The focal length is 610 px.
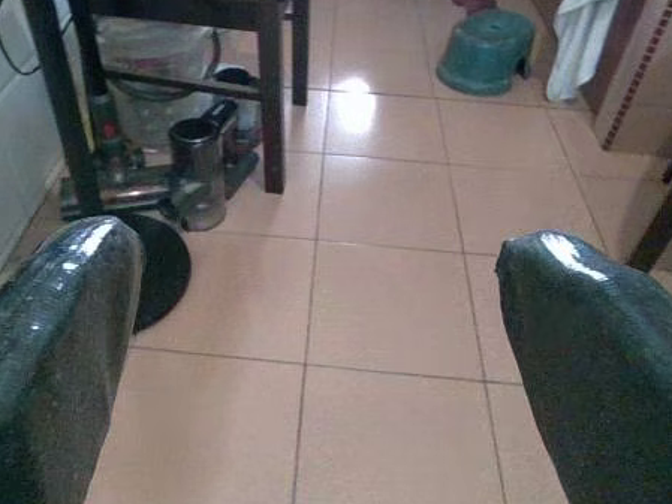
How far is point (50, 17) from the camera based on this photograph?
0.733m

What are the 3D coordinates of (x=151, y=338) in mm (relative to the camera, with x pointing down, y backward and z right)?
(138, -958, -293)

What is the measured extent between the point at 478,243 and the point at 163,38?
0.696m

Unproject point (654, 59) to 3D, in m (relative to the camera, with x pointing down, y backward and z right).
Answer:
(-0.386, -1.248, 0.633)

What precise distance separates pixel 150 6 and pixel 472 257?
0.708 metres

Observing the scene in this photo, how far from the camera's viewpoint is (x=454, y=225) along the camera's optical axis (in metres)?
1.189

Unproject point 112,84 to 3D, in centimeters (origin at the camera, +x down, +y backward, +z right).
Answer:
(-31.3, -109.4, -41.6)

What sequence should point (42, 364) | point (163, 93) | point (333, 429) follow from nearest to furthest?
point (42, 364)
point (333, 429)
point (163, 93)

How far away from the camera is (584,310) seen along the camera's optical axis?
8.0 centimetres

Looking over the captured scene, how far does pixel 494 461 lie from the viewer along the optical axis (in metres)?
0.873

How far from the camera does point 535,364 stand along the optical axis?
0.095 meters

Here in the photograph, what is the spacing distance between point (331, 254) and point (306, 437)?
1.149 feet

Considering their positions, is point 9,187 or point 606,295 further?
point 9,187

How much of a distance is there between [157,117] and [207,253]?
312 mm

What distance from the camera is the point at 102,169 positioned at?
115.7 centimetres

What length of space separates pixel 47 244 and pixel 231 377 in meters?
0.873

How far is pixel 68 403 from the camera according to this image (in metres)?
0.070

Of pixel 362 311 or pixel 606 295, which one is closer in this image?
pixel 606 295

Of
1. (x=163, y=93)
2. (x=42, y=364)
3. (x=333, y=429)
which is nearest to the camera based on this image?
(x=42, y=364)

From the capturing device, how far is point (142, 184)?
1.145 meters

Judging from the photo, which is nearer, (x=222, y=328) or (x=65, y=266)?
(x=65, y=266)

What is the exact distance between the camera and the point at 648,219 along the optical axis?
49.11 inches
